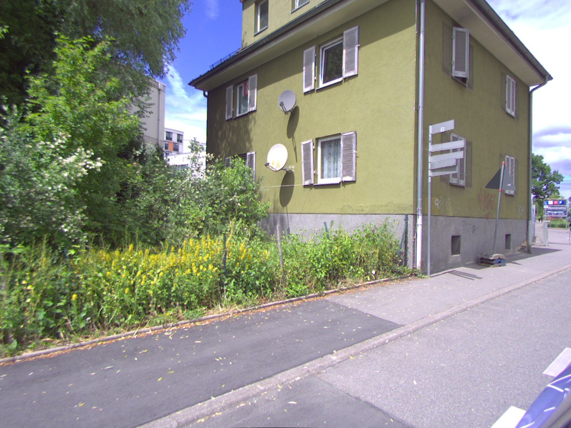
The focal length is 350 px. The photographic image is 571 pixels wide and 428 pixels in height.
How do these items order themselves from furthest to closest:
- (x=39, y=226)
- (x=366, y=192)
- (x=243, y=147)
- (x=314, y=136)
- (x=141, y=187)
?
(x=243, y=147)
(x=314, y=136)
(x=366, y=192)
(x=141, y=187)
(x=39, y=226)

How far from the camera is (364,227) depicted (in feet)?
29.5

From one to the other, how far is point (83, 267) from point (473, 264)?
9.86m

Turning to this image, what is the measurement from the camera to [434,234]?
29.1 feet

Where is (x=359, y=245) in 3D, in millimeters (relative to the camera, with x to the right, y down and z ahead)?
(1552, 637, 7490)

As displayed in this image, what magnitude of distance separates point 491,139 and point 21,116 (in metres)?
12.2

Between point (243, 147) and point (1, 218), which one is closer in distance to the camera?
point (1, 218)

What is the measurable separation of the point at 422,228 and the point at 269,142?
6.00 meters

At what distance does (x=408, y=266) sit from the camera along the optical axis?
8.23m

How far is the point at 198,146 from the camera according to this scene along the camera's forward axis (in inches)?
325

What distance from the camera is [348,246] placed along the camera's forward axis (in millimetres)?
7186

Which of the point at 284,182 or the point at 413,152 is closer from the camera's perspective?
the point at 413,152

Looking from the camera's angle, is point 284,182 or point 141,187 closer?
point 141,187

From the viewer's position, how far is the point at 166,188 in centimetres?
769

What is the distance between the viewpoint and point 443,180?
9.20 metres

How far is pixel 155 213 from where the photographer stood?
7.93 metres

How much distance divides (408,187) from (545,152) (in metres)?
85.9

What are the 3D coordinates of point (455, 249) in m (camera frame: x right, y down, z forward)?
(4.80, 0.97, 10.19)

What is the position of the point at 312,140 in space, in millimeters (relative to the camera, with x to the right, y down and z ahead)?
(809, -2102, 10556)

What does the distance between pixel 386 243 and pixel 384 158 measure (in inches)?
82.9

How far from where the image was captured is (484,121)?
36.2ft

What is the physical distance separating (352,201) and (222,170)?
365 centimetres

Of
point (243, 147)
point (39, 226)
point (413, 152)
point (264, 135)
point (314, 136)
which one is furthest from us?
point (243, 147)
